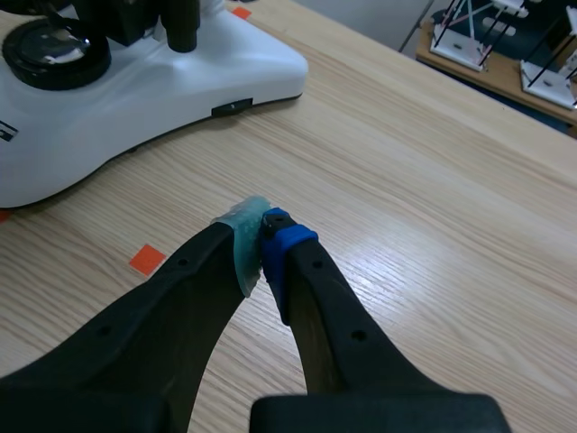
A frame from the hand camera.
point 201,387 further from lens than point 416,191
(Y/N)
N
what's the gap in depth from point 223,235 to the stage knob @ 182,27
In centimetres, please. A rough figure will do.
14 cm
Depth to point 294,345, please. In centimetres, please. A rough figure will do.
26 cm
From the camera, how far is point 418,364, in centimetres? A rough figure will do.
27 cm
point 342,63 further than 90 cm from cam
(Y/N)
N
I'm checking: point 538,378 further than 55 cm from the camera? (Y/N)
N
